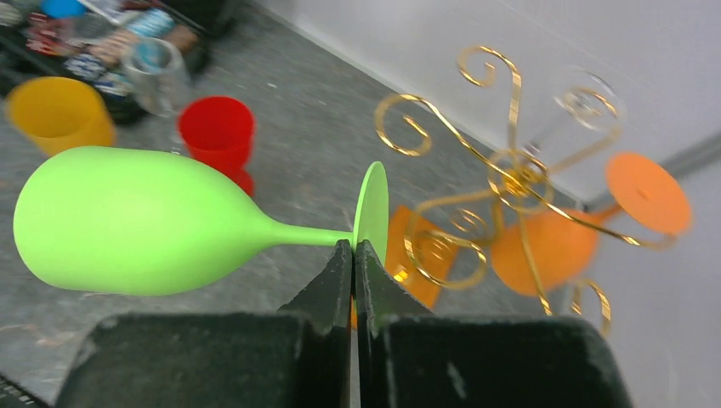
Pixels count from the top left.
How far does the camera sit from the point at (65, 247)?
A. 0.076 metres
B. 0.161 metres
B

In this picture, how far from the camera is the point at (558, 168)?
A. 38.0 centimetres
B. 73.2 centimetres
B

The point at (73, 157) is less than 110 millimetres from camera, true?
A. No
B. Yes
A

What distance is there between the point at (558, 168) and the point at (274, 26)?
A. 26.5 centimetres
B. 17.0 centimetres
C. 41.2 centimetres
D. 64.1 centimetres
D

